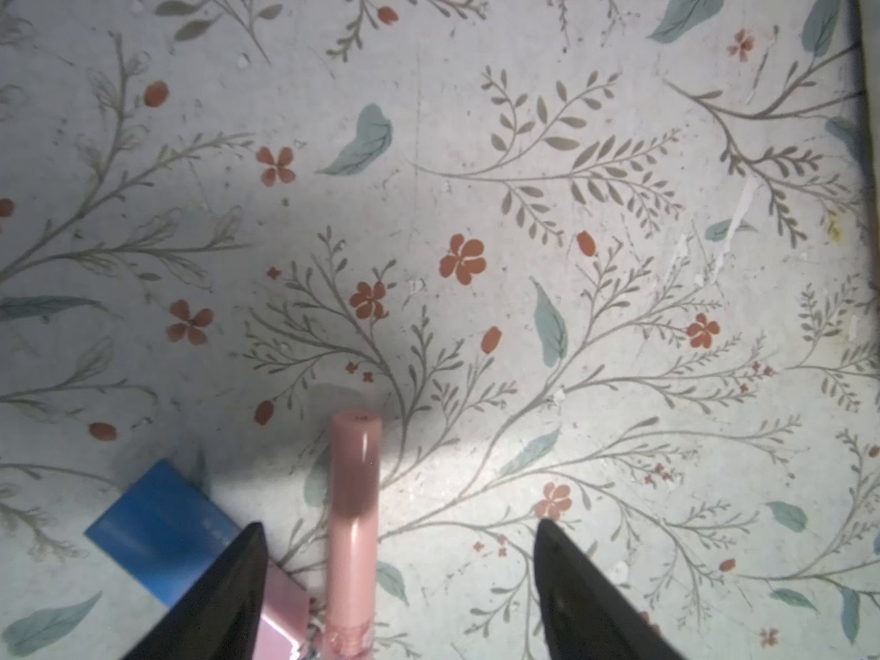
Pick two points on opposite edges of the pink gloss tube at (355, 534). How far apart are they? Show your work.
Physical span: about 1.7 cm
Opposite edges: (329, 533), (377, 536)
Span in the image = sqrt((377 - 329)^2 + (536 - 533)^2) = 48 px
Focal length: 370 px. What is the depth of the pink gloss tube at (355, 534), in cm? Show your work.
Depth = focal length * physical span / span in the image = 370 * 1.7 / 48 = 13.1 cm
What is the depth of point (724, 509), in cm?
15.8
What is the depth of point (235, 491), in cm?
12.5
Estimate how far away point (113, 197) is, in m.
0.110
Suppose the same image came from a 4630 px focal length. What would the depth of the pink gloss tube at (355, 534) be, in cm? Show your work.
Depth = focal length * physical span / span in the image = 4630 * 1.7 / 48 = 164.0 cm
